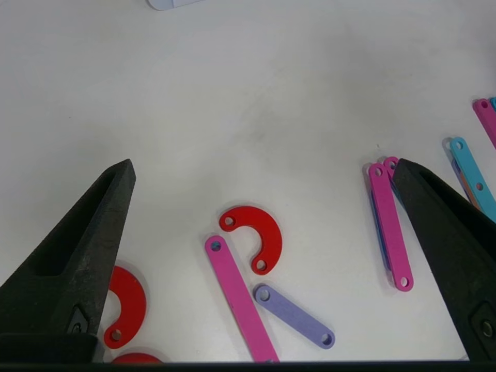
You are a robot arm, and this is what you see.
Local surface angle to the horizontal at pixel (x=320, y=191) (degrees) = 0
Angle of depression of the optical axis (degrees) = 73
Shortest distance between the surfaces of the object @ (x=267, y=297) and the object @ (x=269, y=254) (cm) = 1.1
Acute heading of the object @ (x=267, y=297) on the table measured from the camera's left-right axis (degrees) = 34
